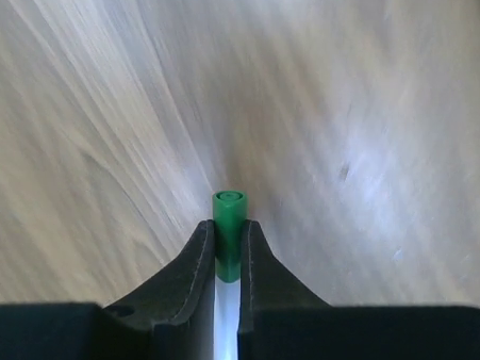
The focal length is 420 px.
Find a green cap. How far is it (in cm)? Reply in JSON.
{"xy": [229, 209], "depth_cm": 13.6}
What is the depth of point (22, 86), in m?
0.171
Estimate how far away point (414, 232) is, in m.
0.183
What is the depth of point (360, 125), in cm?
17.0
